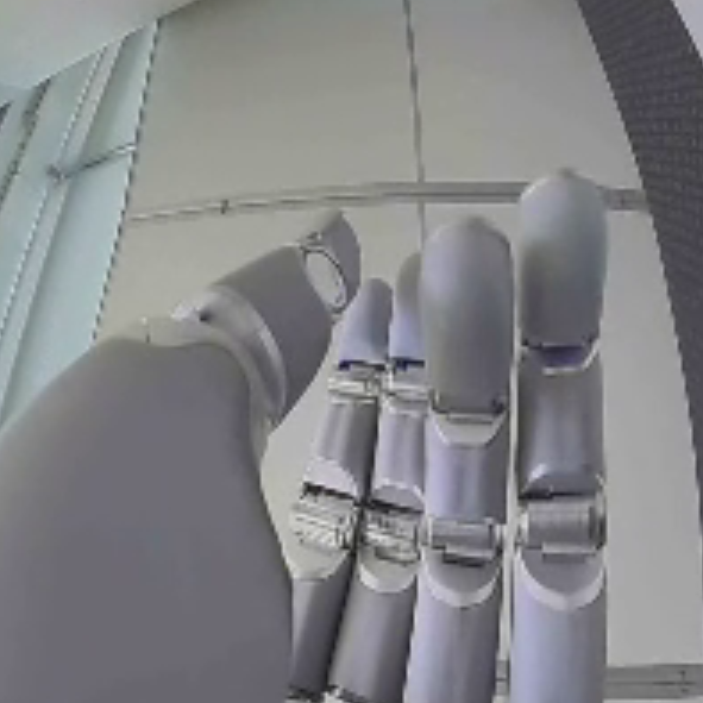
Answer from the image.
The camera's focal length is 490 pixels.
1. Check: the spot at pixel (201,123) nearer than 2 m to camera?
yes
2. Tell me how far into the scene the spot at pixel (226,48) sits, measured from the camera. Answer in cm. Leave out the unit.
155.5
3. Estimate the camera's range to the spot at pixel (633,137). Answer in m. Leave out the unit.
0.398
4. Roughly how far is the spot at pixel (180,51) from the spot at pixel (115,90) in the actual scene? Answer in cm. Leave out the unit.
47.3
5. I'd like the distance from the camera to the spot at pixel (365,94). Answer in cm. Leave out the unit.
135.7
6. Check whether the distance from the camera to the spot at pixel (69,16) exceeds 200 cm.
no
